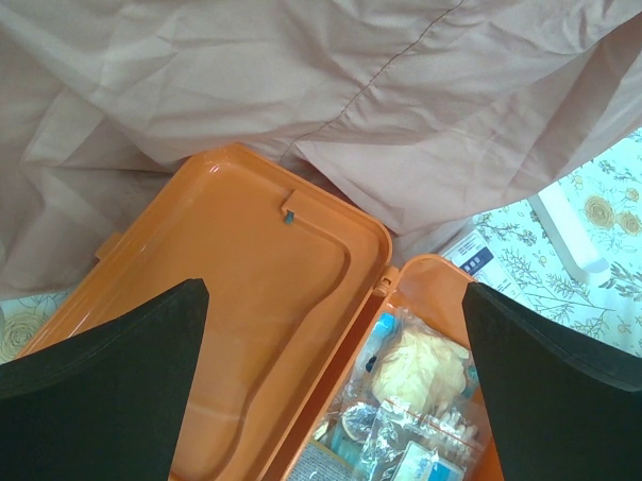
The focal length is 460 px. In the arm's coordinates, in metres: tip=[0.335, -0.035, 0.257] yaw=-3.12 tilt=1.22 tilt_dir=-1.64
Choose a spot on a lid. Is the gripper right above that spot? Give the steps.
Lid: pixel (242, 293)
Spot straight below the gripper: (281, 340)
Error right in the picture ≈ -0.026 m
Error up in the picture ≈ 0.032 m
Picture right, in the arm's axes = (cos(yaw), sin(yaw)) = (cos(-3.12), sin(-3.12)) = (-1.000, -0.022)
Picture up, in the arm's axes = (-sin(yaw), cos(yaw)) = (0.022, -1.000)
Move = error right × picture right + error up × picture up = -0.026 × (-1.000, -0.022) + 0.032 × (0.022, -1.000) = (0.027, -0.031) m
Goal = tip + move = (0.335, -0.035) + (0.027, -0.031) = (0.362, -0.066) m
Distance to move = √(0.027² + (-0.031)²) = 0.041 m
Lined up (within 0.02 m)? 0.041 ≥ 0.02, so no
